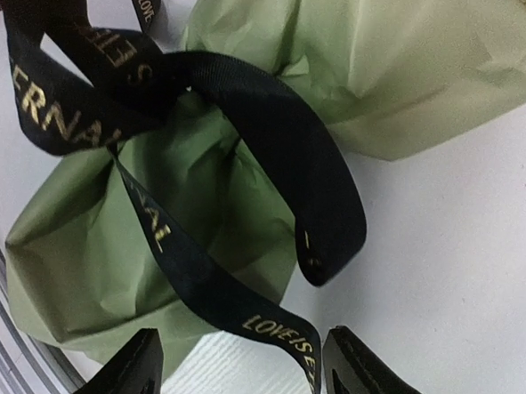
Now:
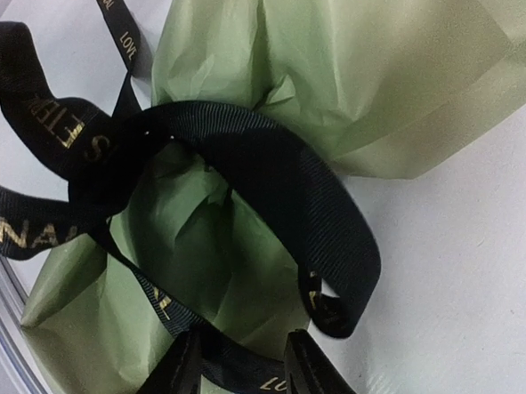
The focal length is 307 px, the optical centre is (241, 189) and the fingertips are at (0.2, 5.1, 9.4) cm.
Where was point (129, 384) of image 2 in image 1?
[110, 315]
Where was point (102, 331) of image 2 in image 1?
[88, 261]
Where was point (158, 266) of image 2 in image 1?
[163, 195]
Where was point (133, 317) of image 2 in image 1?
[126, 246]
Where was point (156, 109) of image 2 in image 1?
[194, 55]
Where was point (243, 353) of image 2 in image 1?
[234, 286]
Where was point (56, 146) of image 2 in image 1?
[102, 64]
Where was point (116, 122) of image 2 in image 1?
[161, 57]
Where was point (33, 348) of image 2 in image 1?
[14, 268]
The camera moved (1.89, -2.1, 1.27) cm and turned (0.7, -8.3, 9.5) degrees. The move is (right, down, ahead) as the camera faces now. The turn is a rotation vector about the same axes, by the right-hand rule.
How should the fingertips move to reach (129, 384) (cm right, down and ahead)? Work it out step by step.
Same point in image 1: (110, 315)
Lens distortion: too large to triangulate
Depth by eye ≈ 10.6 cm
Right of the camera ≈ -4.8 cm
Down from the camera ≈ 8.2 cm
From the fingertips = (right, down, depth) - fingertips = (-4.8, 8.2, 10.6) - (0.2, 5.1, 9.4) = (-5.0, 3.1, 1.2) cm
Is that point where the fingertips would close? no
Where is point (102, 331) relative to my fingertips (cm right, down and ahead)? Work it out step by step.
Same point in image 1: (88, 261)
Lens distortion: too large to triangulate
Depth by eye ≈ 12.0 cm
Right of the camera ≈ -6.3 cm
Down from the camera ≈ 6.4 cm
From the fingertips = (right, down, depth) - fingertips = (-6.3, 6.4, 12.0) - (0.2, 5.1, 9.4) = (-6.5, 1.3, 2.6) cm
Is that point where the fingertips would close? no
